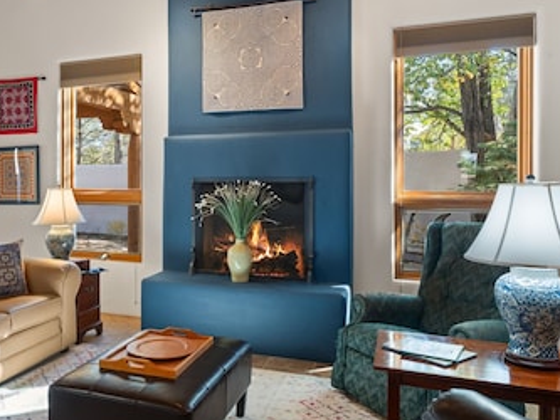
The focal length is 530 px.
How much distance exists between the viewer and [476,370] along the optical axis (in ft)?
7.43

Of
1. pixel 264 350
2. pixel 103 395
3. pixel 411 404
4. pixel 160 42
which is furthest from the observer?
pixel 160 42

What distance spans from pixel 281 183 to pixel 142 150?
1422 millimetres

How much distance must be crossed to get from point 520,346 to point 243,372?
1198mm

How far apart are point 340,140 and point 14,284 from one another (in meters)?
2.58

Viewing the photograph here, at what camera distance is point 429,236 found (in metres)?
3.46

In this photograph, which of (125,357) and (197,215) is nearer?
(125,357)

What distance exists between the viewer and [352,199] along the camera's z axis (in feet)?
13.8

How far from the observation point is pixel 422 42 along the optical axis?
419 cm

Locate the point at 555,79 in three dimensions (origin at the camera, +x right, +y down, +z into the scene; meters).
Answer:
(1.84, -0.90, 4.02)

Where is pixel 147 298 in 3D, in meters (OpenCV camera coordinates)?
(-1.03, 0.68, 4.02)

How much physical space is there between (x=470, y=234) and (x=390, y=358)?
4.23 ft

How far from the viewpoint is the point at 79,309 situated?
12.8 ft

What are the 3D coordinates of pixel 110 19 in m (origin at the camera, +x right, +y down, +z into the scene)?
(-1.59, -1.80, 4.73)

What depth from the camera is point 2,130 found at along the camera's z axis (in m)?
5.08

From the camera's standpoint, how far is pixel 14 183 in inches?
200

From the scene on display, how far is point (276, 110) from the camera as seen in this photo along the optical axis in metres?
4.38

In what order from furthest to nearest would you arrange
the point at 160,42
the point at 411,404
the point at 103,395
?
the point at 160,42 > the point at 411,404 > the point at 103,395

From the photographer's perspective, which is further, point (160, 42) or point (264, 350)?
point (160, 42)

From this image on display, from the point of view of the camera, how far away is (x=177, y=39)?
178 inches

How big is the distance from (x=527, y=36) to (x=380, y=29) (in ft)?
3.19

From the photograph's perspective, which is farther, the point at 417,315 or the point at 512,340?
the point at 417,315

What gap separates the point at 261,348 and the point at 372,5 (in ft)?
8.89
